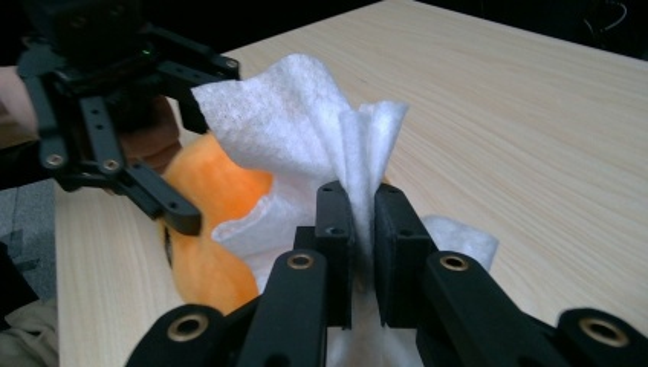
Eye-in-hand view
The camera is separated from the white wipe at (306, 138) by 4.5 in.
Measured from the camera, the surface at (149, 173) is 5.8 in away.
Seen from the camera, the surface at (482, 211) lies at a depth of 9.6 in.
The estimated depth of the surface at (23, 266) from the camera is 43.2 in.
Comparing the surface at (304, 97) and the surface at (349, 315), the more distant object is the surface at (304, 97).
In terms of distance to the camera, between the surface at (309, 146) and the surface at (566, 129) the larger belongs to the surface at (566, 129).
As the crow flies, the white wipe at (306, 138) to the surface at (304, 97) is 0.7 in.
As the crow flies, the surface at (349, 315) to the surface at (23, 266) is 57.2 in.
